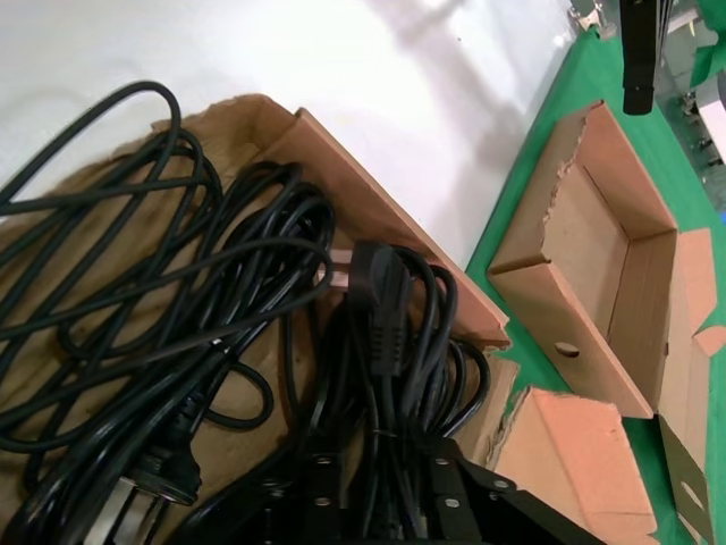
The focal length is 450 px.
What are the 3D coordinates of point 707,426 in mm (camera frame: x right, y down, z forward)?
(416, 185, 534)

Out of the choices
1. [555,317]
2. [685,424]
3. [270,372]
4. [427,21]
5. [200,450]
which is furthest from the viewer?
[685,424]

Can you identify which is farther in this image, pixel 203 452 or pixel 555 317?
pixel 555 317

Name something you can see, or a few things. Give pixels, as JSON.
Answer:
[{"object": "plug", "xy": [377, 293]}]

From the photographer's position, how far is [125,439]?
153 millimetres

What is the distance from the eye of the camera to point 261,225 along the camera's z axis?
0.211 metres

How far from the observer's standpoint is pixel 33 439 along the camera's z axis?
0.523 feet

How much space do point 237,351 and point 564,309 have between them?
236mm

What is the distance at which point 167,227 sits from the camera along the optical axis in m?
0.213

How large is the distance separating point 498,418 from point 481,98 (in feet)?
1.021

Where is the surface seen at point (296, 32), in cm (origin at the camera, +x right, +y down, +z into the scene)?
(-4.7, -16.6, 30.3)

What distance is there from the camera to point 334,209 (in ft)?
0.840

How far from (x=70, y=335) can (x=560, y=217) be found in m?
0.419

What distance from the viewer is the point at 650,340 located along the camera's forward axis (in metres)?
0.410

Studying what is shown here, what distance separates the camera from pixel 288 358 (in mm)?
229

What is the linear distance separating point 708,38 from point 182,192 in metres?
4.297

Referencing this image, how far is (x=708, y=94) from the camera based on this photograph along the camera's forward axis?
3906 mm
